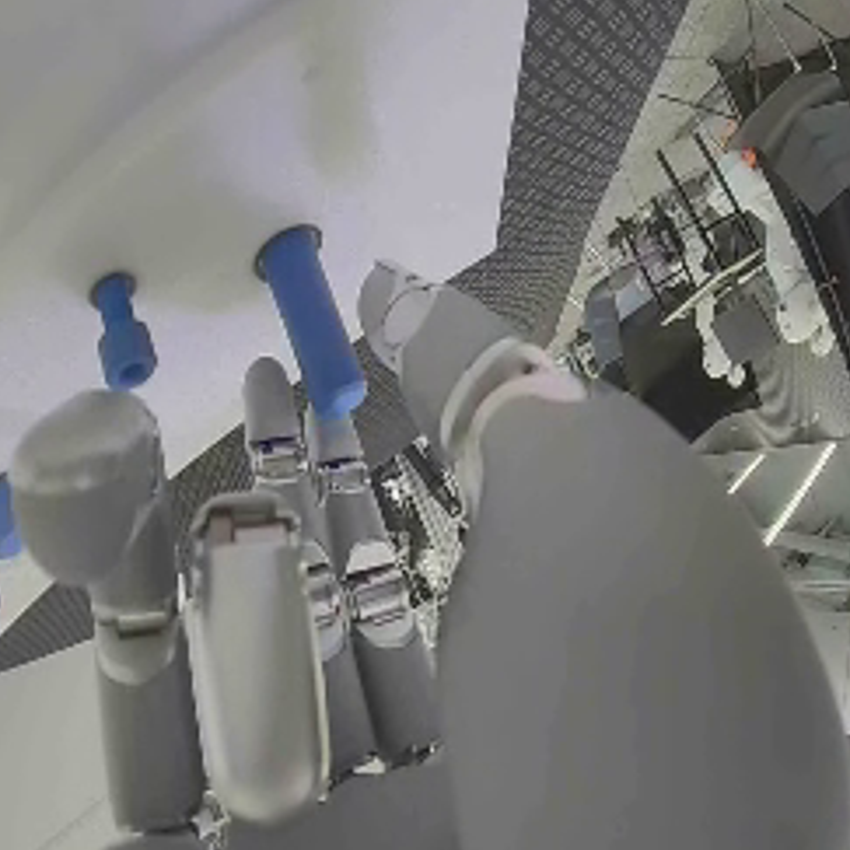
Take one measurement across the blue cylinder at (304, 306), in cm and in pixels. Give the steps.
Physical span ≈ 4.7 cm
Endpoints: (282, 232), (338, 416)
Span in the image = √((338 − 282)² + (416 − 232)²) = 192 px
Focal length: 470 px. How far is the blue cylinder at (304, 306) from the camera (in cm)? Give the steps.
Depth = focal length × physical span / span in the image = 470 × 4.7 / 192 = 11.5 cm
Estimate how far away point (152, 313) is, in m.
0.11
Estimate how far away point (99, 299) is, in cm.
9.0
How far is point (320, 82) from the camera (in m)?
0.09
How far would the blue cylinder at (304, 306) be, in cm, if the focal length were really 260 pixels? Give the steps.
Depth = focal length × physical span / span in the image = 260 × 4.7 / 192 = 6.4 cm
